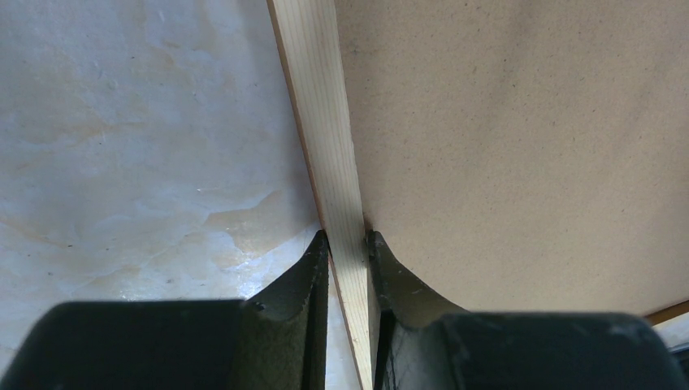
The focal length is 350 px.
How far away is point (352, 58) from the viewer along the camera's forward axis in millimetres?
116

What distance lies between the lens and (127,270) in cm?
13.7

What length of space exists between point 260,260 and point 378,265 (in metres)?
0.069

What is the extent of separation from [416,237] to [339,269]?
0.134 feet

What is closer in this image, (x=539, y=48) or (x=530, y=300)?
(x=539, y=48)

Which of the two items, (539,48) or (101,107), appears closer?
(101,107)

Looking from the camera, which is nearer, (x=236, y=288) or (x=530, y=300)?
(x=236, y=288)

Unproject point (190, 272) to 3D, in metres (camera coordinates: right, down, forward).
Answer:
(-0.067, 0.033, 0.147)

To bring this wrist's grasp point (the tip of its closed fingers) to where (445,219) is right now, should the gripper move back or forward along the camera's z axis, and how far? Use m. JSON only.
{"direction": "forward", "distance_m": 0.023}

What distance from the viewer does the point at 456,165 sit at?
0.508 ft

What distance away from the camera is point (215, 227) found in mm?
138

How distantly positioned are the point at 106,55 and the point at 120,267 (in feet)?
0.266

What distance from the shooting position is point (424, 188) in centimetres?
15.7

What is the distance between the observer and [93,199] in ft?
0.383

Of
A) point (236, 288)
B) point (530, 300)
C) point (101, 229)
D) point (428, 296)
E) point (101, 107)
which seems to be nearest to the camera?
point (428, 296)

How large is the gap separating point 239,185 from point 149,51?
51 mm

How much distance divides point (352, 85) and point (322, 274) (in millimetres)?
65

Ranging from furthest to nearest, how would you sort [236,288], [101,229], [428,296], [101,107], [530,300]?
1. [530,300]
2. [236,288]
3. [101,229]
4. [101,107]
5. [428,296]

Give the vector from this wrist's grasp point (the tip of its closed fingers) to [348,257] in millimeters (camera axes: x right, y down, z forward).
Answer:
(-1, 10, 12)

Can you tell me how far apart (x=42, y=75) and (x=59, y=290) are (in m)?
0.084

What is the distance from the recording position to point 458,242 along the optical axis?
0.603ft

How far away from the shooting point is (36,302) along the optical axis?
13.3cm

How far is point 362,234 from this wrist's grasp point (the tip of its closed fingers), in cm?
1.0

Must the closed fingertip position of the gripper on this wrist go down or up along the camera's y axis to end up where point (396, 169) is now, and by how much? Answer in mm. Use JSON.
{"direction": "up", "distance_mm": 30}

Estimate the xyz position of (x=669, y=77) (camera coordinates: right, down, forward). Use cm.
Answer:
(15.0, -5.5, 16.4)

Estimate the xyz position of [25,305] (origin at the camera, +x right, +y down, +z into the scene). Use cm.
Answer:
(-12.4, 4.2, 13.3)

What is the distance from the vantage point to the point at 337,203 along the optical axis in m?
0.143
